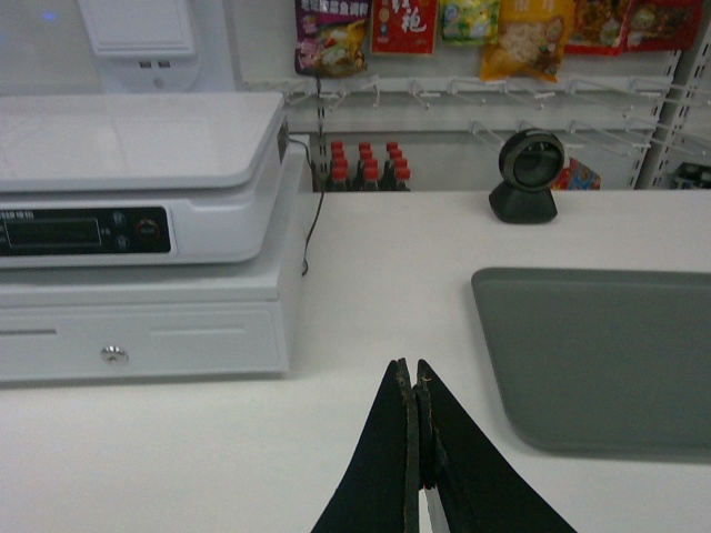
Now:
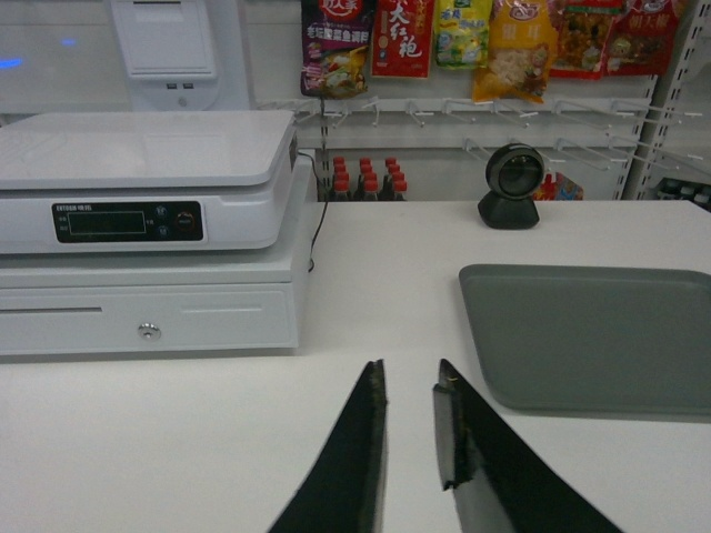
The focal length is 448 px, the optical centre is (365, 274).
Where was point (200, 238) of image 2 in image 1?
[167, 249]
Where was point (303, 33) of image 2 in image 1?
[297, 5]
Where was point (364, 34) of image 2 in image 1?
[364, 7]
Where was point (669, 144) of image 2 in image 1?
[689, 126]
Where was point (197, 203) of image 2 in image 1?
[162, 209]
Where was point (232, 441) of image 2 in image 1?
[209, 492]
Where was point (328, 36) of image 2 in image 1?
[324, 8]
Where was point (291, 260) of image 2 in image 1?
[278, 273]
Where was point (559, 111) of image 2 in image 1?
[573, 91]
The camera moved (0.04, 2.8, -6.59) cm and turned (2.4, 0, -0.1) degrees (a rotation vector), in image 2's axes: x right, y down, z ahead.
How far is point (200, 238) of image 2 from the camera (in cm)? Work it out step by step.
Match in image 1: (167, 249)
Lens distortion: small
Without the rotation = (167, 249) rotated by (-2.4, 0, 0.1) degrees = (167, 267)
Shift in x = 167 − 200 = -33 px
Pixels from centre = 167 − 365 = -198 px
Depth = (focal length × move right − pixels from centre × move ahead) ÷ shift = (448 × 0.04 − (-198) × (-6.59)) ÷ (-33) = (17.92 − 1304.82) ÷ (-33) = -1286.9 ÷ (-33) = 39.0 cm
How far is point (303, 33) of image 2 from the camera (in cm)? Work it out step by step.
Match in image 1: (297, 5)
Lens distortion: small
Without the rotation = (297, 5) rotated by (-2.4, 0, 0.1) degrees = (299, 30)
Shift in x = 299 − 303 = -4 px, too small to triangulate
Estimated depth ≈ 106.9 cm
